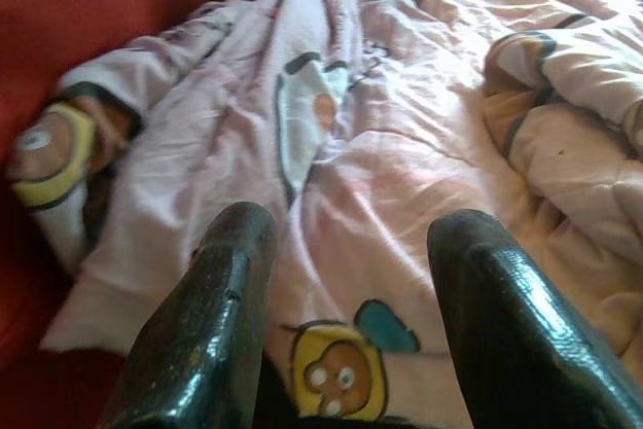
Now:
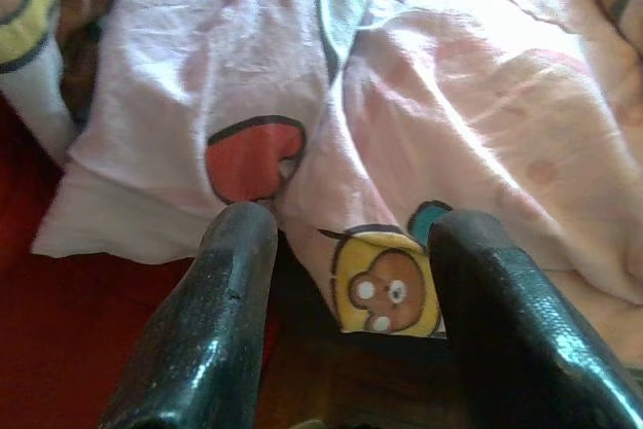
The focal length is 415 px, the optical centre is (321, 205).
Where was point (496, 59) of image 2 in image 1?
[415, 188]
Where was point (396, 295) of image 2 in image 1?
[345, 381]
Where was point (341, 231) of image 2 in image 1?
[296, 326]
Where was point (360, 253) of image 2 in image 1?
[313, 345]
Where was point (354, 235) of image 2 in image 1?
[307, 329]
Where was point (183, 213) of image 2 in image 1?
hidden
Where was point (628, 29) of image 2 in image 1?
[515, 163]
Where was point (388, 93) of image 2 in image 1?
[334, 214]
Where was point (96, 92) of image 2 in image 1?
[108, 220]
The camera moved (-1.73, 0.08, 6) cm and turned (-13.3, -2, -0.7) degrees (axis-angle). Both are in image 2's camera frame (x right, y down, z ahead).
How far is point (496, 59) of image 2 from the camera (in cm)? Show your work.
Same point in image 1: (415, 188)
Lens distortion: small
With the camera's turn undone = (415, 188) rotated by (13.3, 2, 0.7) degrees = (435, 89)
Disparity in x = 435 − 496 = -61 px
Pixels from centre = 435 − 321 = 114 px
Depth = (focal length × move right − pixels from centre × move ahead) / disparity = (415 × (-1.73) − 114 × 6) / (-61) = (-717.95 − 684) / (-61) = -1401.95 / (-61) = 23.0 cm
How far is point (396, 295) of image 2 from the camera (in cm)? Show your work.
Same point in image 1: (345, 381)
Lens distortion: small
With the camera's turn undone = (345, 381) rotated by (13.3, 2, 0.7) degrees = (356, 276)
Disparity in x = 356 − 396 = -40 px
Pixels from centre = 356 − 321 = 35 px
Depth = (focal length × move right − pixels from centre × move ahead) / disparity = (415 × (-1.73) − 35 × 6) / (-40) = (-717.95 − 210) / (-40) = -927.95 / (-40) = 23.2 cm
